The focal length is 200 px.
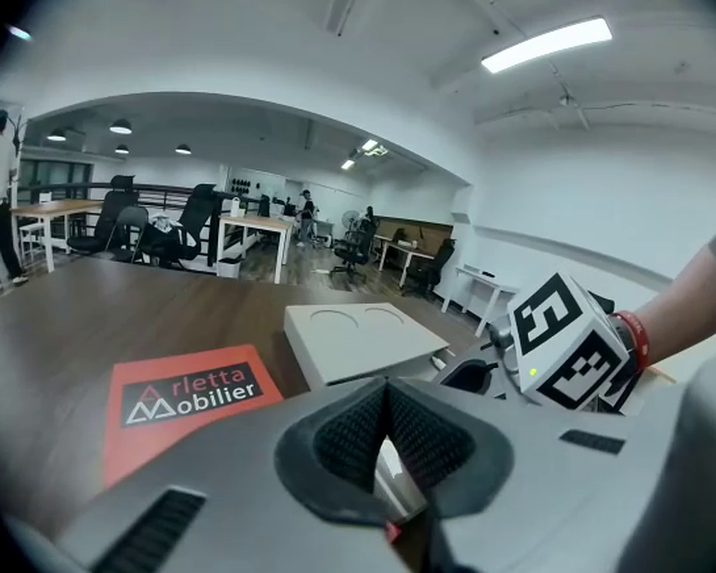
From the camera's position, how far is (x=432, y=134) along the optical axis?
215.9cm

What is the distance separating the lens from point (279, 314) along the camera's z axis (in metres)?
0.403

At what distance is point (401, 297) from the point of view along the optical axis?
0.680 metres

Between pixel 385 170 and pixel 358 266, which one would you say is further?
pixel 385 170

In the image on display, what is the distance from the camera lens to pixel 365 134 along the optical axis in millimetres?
2075

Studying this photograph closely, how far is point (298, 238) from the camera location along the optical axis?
17.018ft

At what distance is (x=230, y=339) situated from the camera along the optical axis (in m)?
0.293

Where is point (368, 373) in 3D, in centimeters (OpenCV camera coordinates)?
(1.2, 11.0, 23.7)

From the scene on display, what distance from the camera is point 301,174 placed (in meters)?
4.953

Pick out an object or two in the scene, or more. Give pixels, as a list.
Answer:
- red book [185,396]

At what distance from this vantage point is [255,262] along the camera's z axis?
298.3 centimetres

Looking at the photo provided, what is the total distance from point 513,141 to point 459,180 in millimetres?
1046

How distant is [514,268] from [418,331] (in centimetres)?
268.3

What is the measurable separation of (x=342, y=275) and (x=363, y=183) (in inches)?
133.92

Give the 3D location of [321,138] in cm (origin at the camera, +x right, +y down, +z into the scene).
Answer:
(-104.5, -384.2, 445.4)

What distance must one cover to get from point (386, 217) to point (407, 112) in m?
3.574

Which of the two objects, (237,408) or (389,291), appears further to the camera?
(389,291)

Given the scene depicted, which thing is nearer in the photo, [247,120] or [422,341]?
[422,341]
